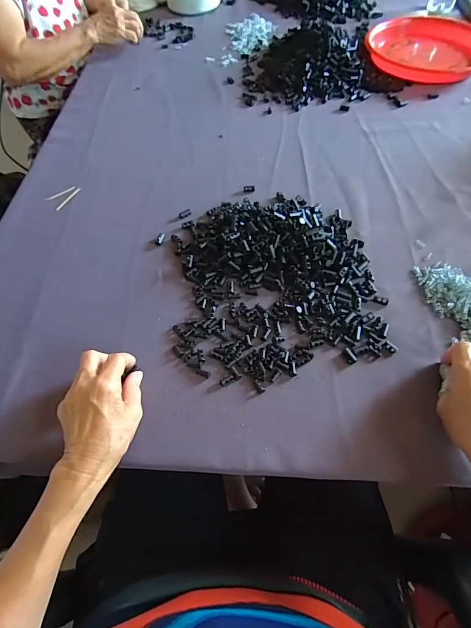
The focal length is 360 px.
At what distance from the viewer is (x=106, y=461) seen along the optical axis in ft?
1.05

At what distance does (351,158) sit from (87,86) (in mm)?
610

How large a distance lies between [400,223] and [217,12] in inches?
35.83

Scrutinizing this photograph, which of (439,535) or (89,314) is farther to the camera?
(439,535)

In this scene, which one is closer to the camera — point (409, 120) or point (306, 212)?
point (306, 212)

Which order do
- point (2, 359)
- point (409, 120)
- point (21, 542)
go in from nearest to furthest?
1. point (21, 542)
2. point (2, 359)
3. point (409, 120)

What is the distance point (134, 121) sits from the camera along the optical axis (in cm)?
71.1

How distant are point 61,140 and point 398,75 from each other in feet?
2.29

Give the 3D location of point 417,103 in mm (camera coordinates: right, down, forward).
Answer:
(356, -413, 708)

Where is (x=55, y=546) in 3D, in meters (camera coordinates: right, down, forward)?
(-0.147, 0.190, 0.289)

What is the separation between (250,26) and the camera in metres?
0.93

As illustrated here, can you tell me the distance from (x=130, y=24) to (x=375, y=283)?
87.3cm

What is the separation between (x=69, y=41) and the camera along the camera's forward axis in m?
0.83

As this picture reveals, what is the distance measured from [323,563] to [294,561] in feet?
0.11

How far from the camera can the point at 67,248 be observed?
53.3 centimetres

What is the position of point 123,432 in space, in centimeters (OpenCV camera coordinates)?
(-10.6, 11.2, 33.6)

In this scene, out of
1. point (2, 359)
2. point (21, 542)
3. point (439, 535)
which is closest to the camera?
point (21, 542)

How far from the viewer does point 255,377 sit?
400mm

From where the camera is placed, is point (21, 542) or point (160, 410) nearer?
point (21, 542)

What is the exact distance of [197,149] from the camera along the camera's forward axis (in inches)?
26.08

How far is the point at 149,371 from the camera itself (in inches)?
16.22

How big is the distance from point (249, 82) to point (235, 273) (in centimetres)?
53.2

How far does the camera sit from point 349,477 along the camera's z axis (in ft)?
1.14
